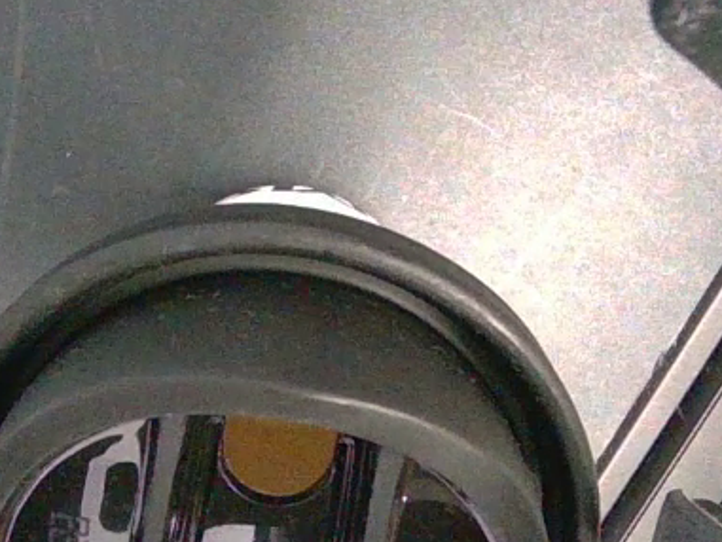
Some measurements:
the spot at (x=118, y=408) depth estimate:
7.6 cm
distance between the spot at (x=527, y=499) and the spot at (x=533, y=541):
0.6 cm
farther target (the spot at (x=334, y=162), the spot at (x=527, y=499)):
the spot at (x=334, y=162)
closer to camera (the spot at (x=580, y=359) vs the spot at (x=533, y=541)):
the spot at (x=533, y=541)
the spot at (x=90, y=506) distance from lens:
8.4 cm
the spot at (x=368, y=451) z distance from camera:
8.7 cm
